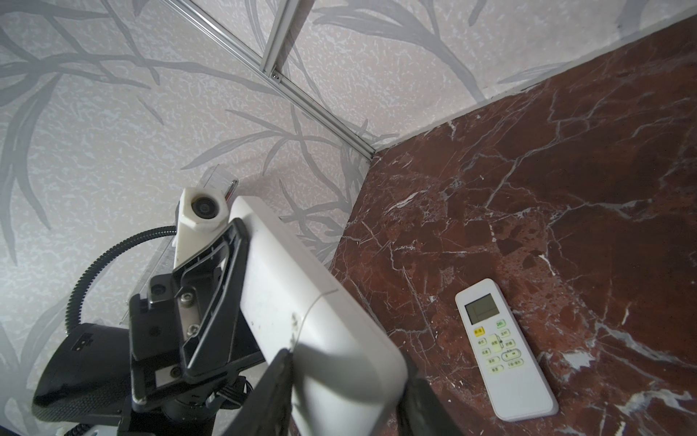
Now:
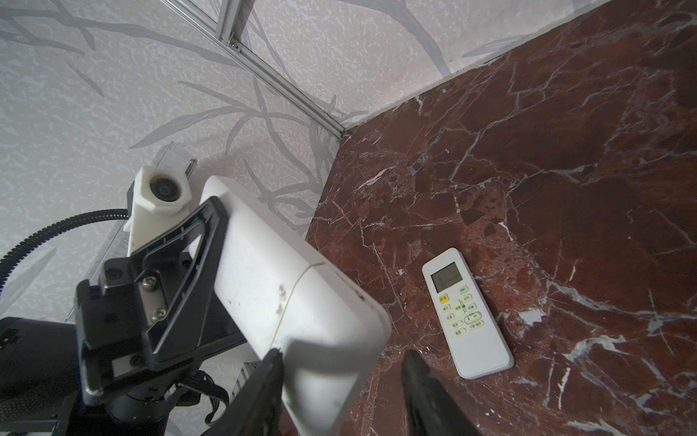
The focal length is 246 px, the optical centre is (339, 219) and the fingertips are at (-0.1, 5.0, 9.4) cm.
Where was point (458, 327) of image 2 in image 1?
[495, 363]
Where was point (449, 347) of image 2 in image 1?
[484, 384]
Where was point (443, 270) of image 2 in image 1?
[478, 301]
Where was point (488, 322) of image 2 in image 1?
[528, 361]
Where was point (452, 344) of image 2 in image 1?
[488, 381]
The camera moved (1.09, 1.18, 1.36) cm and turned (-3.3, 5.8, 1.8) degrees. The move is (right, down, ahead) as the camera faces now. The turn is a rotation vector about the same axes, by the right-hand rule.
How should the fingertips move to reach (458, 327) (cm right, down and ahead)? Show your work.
Match in image 1: (495, 363)
Lens distortion: small
With the camera's turn undone = (495, 363) rotated by (3.3, -5.8, -1.8) degrees = (462, 333)
Shift in y = 333 − 327 = 6 px, too small to triangulate
Estimated depth ≈ 27.6 cm
Right of the camera ≈ 13.4 cm
Down from the camera ≈ 11.3 cm
Offset = (right, down, depth) − fingertips = (13.4, 11.3, 27.6) − (-0.1, 5.0, 9.4) = (13.5, 6.3, 18.2) cm
Would the fingertips close on that exact spot? no
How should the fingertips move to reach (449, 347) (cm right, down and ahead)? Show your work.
Match in image 1: (484, 384)
Lens distortion: small
With the camera's turn undone = (484, 384) rotated by (3.3, -5.8, -1.8) degrees = (452, 353)
Shift in y = 353 − 347 = 6 px, too small to triangulate
Estimated depth ≈ 27.6 cm
Right of the camera ≈ 12.4 cm
Down from the camera ≈ 13.4 cm
Offset = (right, down, depth) − fingertips = (12.4, 13.4, 27.6) − (-0.1, 5.0, 9.4) = (12.5, 8.4, 18.2) cm
Would the fingertips close on that exact spot? no
